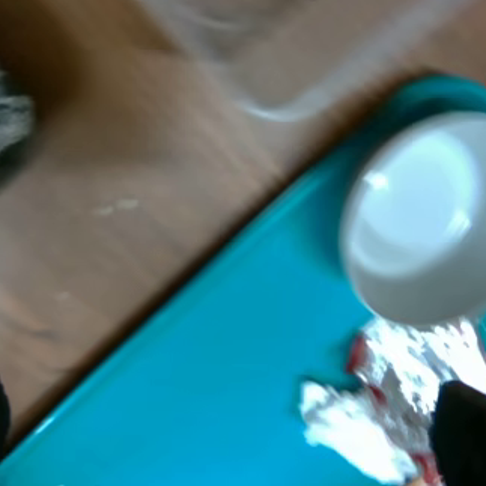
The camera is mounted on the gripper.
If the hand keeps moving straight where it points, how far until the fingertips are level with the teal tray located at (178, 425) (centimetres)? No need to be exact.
approximately 16 centimetres
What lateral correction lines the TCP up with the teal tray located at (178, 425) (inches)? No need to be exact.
1 inch to the left
